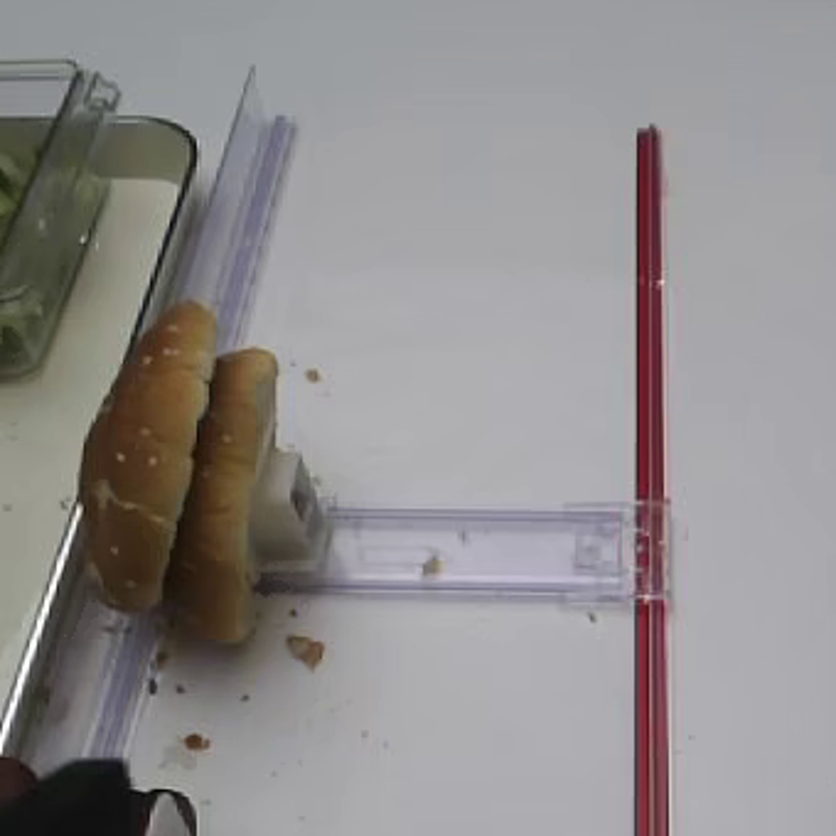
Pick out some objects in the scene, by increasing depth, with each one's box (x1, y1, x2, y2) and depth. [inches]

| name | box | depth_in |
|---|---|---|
| white plastic block | [251, 448, 327, 568] | 14.6 |
| clear plastic dispenser rail | [261, 504, 666, 602] | 15.8 |

